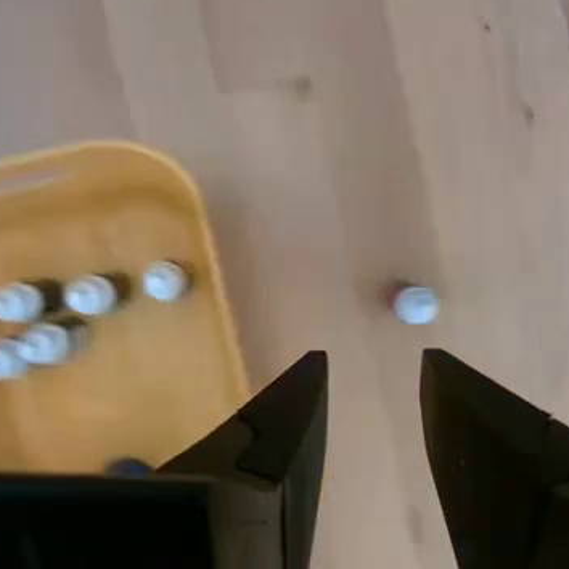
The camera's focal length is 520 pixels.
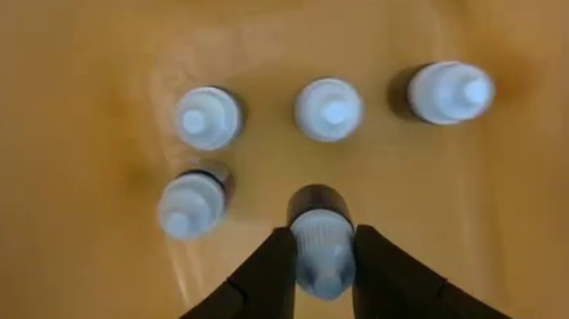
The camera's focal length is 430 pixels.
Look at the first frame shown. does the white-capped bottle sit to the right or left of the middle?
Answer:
Left.
